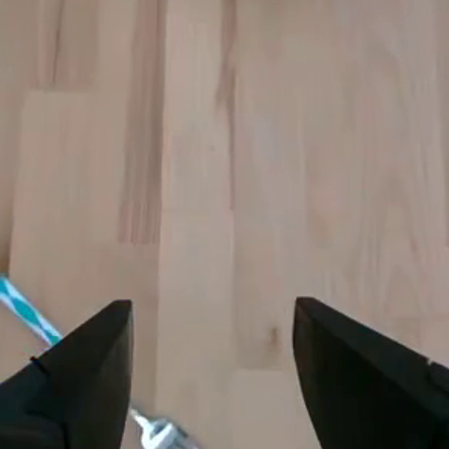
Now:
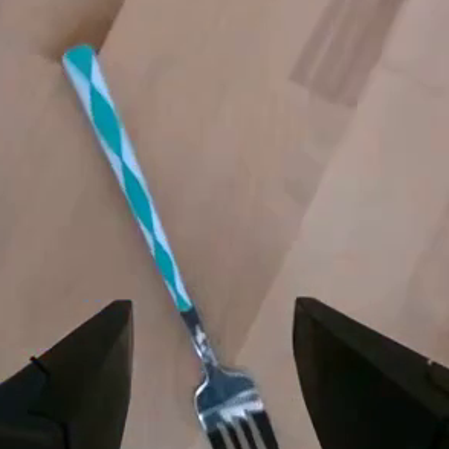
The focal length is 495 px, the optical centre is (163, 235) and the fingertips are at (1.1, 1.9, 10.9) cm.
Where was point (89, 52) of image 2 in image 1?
[2, 279]
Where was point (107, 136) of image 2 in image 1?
[30, 319]
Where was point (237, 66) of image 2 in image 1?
[86, 248]
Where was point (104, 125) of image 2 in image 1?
[26, 315]
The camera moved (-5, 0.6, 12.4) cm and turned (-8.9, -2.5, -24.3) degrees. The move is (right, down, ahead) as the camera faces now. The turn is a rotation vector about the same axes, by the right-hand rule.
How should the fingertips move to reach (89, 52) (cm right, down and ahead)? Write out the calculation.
Match in image 1: (2, 279)
Lens distortion: small
Without the rotation = (2, 279) rotated by (8.9, 2.5, 24.3) degrees = (36, 139)
Parallax in y = 139 - 52 = 87 px
Pixels from centre = 139 - 235 = -96 px
Depth = (focal length * move down - pixels from centre * move ahead) / parallax = (495 * 0.6 - (-96) * 12.4) / 87 = (297 - (-1190.4)) / 87 = 1487.4 / 87 = 17.1 cm
Right of the camera = (x - centre x) * depth / focal length = (89 - 163) * 17.1 / 495 = -2.6 cm
Down from the camera = (y - centre y) * depth / focal length = (52 - 235) * 17.1 / 495 = -6.3 cm
Offset = (right, down, depth) - fingertips = (-2.6, -6.3, 17.1) - (1.1, 1.9, 10.9) = (-3.7, -8.2, 6.2) cm
Would closing now pinch that exact spot? no
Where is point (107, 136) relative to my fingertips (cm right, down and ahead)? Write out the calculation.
Match in image 1: (30, 319)
Lens distortion: small
Without the rotation = (30, 319) rotated by (8.9, 2.5, 24.3) degrees = (47, 187)
Parallax in x = 47 - 107 = -60 px
Pixels from centre = 47 - 163 = -116 px
Depth = (focal length * move right - pixels from centre * move ahead) / parallax = (495 * (-5) - (-116) * 12.4) / (-60) = (-2475 - (-1438.4)) / (-60) = -1036.6 / (-60) = 17.3 cm
Right of the camera = (x - centre x) * depth / focal length = (107 - 163) * 17.3 / 495 = -2.0 cm
Down from the camera = (y - centre y) * depth / focal length = (136 - 235) * 17.3 / 495 = -3.5 cm
Offset = (right, down, depth) - fingertips = (-2.0, -3.5, 17.3) - (1.1, 1.9, 10.9) = (-3.1, -5.4, 6.4) cm
Would closing now pinch that exact spot? no
